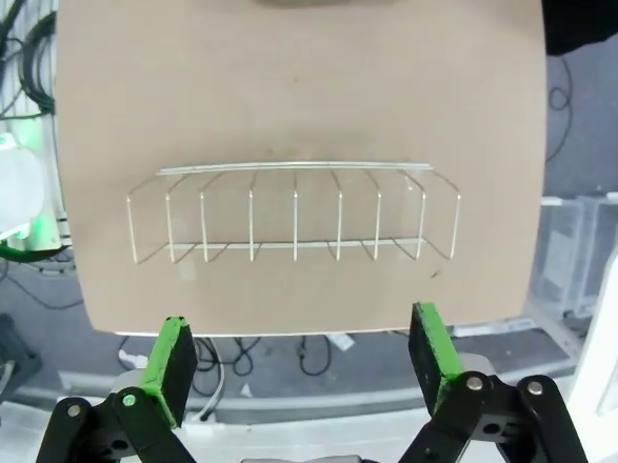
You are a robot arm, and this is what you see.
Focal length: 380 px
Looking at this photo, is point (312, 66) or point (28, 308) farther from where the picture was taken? Point (28, 308).
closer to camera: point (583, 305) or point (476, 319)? Point (476, 319).
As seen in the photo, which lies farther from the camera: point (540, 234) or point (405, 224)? Point (540, 234).
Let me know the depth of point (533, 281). 139 centimeters.
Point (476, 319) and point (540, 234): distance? 111 centimeters.
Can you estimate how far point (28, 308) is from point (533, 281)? 221 centimeters.
